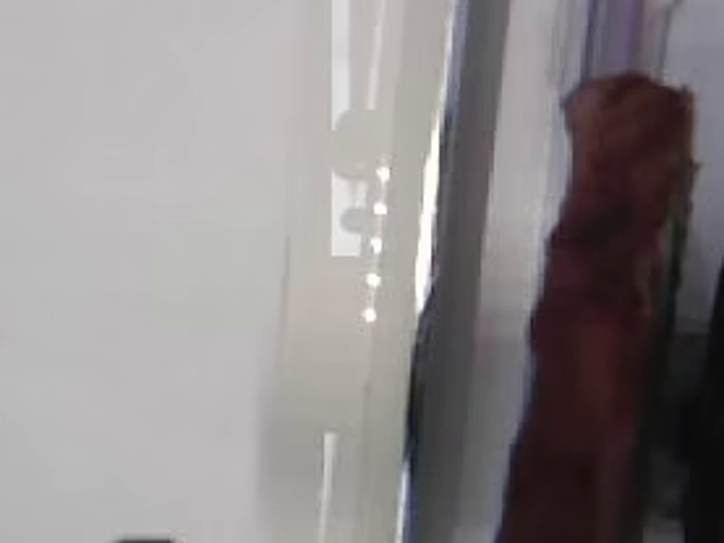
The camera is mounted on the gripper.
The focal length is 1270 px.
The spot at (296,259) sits 22.4 centimeters from the camera.
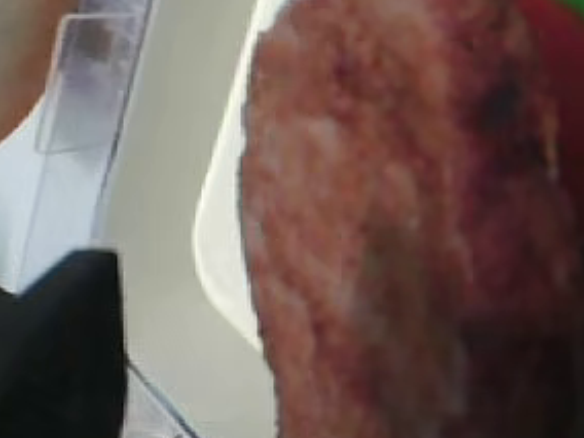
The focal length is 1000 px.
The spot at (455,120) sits 10.7 centimeters from the camera.
